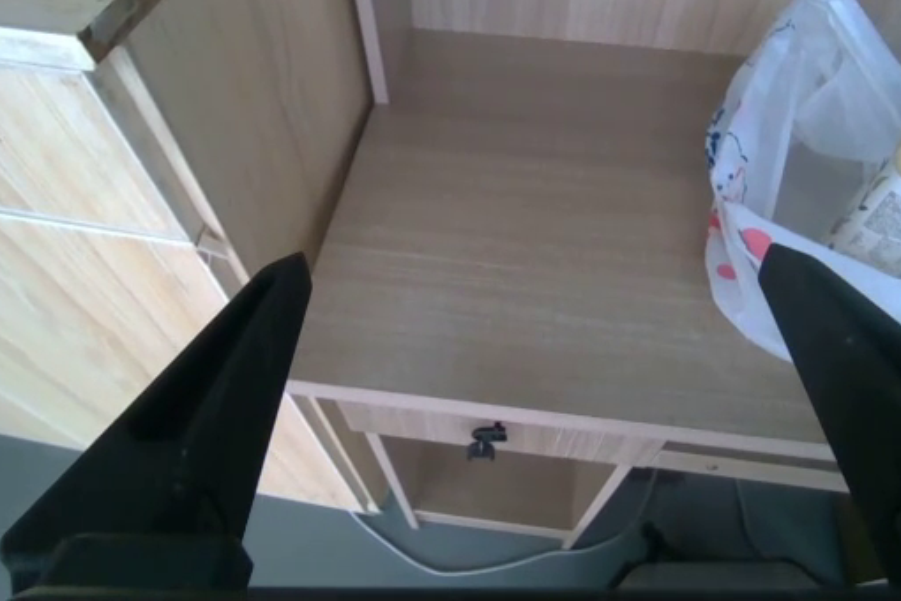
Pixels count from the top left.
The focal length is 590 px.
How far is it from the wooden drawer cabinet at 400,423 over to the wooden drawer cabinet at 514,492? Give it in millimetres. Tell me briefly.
I'd say 517 millimeters.
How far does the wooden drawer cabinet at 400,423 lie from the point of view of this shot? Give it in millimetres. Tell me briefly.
516 millimeters or so.
